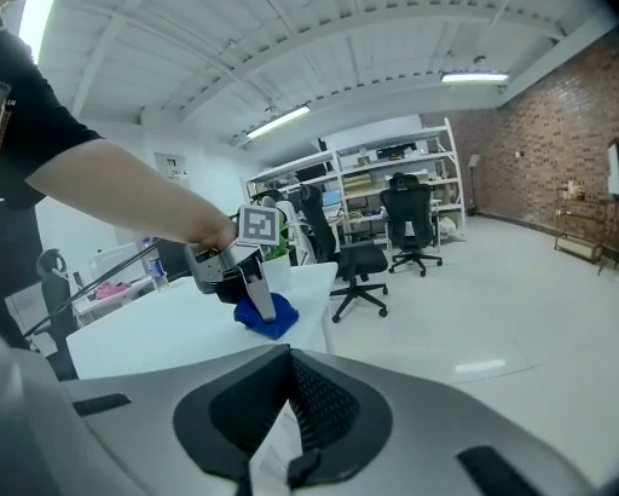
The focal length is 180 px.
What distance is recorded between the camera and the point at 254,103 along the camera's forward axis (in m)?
2.500

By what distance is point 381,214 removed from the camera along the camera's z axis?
2.847 metres

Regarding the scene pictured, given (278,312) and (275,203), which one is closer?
(278,312)

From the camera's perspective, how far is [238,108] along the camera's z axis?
248.7 cm

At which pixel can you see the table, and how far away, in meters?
[152, 327], 0.328 meters

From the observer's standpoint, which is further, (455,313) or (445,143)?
(445,143)

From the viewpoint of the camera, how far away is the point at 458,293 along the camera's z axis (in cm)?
137.1

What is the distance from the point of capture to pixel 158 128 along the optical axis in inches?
69.36

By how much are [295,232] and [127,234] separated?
1.620m

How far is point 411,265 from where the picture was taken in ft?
6.996

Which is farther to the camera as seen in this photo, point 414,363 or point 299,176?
point 299,176

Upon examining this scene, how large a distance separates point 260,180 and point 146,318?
3793 millimetres

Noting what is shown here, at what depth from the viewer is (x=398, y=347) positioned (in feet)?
3.416

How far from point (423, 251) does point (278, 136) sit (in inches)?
142.04

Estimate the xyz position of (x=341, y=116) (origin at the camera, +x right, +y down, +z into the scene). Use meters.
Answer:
(0.661, -2.569, 3.146)

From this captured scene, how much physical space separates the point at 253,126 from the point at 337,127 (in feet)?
5.582

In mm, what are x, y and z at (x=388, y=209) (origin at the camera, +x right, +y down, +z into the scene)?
(863, -416, 1900)

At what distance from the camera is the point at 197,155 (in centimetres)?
238.6
